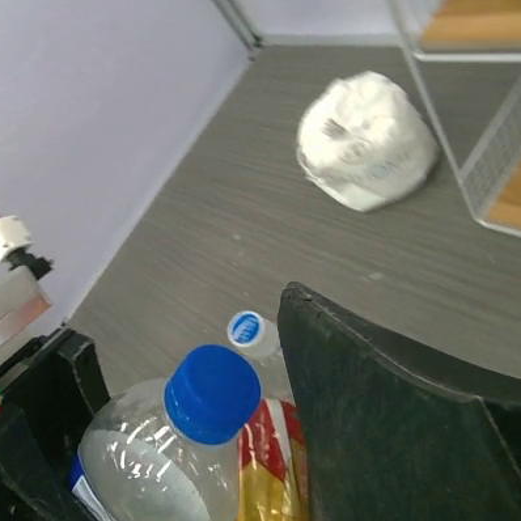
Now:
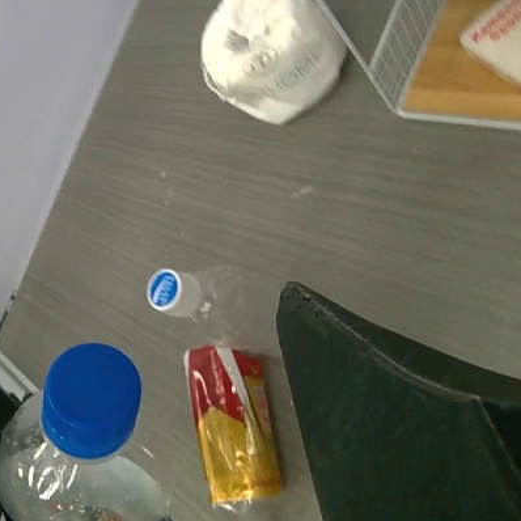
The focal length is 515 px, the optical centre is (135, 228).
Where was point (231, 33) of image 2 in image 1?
[329, 121]
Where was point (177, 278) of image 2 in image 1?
[260, 321]
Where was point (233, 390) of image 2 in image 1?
[277, 449]
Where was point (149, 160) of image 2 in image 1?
[225, 221]
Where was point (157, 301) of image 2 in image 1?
[238, 338]
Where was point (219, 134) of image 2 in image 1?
[298, 210]
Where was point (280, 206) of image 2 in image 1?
[348, 286]
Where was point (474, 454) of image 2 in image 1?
on the gripper
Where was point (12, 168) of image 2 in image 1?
[91, 203]
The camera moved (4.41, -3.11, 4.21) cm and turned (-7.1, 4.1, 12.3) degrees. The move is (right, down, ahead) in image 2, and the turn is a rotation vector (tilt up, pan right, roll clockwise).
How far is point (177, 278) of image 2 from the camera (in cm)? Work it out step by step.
Same point in image 1: (260, 321)
Lens distortion: small
Corrected for the turn = (260, 321) rotated by (7.1, -4.1, -12.3) degrees = (230, 232)
Parallax in x = 230 - 177 = 53 px
Pixels from centre = 230 - 135 = 95 px
Depth = (focal length * move right - pixels from centre * move ahead) / parallax = (515 * 4.41 - 95 * 4.21) / 53 = (2271.15 - 399.95) / 53 = 1871.2 / 53 = 35.3 cm
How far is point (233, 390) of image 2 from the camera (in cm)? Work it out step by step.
Same point in image 1: (277, 449)
Lens distortion: small
Corrected for the turn = (277, 449) rotated by (7.1, -4.1, -12.3) degrees = (268, 345)
Parallax in y = 345 - 390 = -45 px
Pixels from centre = 345 - 228 = 117 px
Depth = (focal length * move down - pixels from centre * move ahead) / parallax = (515 * (-3.11) - 117 * 4.21) / (-45) = (-1601.65 - 492.57) / (-45) = -2094.22 / (-45) = 46.5 cm
